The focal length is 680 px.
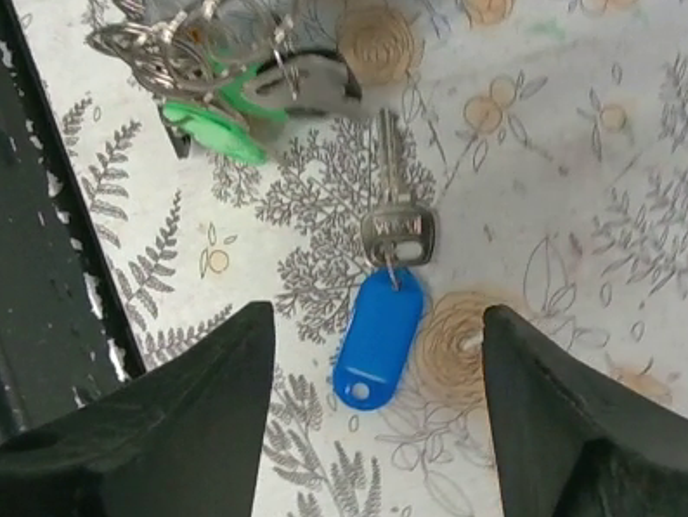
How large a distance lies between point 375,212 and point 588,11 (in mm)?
95

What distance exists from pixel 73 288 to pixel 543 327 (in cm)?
16.1

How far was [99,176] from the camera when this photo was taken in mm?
240

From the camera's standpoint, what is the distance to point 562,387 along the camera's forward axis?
9.5 cm

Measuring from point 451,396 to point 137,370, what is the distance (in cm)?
10.9

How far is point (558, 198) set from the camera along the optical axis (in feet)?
0.709

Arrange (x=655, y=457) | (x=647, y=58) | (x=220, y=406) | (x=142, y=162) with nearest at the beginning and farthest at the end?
(x=655, y=457), (x=220, y=406), (x=647, y=58), (x=142, y=162)

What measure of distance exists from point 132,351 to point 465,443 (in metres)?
0.119

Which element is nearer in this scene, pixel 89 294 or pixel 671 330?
pixel 671 330

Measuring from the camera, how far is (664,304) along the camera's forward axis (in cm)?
21.2

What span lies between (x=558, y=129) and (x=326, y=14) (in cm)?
8.6

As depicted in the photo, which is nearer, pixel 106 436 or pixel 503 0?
pixel 106 436

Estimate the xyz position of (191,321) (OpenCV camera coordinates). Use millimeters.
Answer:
(-52, 22, 236)

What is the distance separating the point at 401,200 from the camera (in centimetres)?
22.3

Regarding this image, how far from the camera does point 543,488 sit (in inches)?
3.55

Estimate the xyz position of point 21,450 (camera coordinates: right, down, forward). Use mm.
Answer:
(-33, 20, 72)

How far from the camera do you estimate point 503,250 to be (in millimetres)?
219

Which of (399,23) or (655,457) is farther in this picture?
(399,23)

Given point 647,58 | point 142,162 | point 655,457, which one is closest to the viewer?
point 655,457

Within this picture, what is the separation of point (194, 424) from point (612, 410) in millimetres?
54

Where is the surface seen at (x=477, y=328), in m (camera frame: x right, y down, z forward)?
(0.044, 0.023, 0.222)

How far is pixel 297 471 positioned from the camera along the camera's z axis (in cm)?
23.2

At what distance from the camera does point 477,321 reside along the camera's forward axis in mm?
222
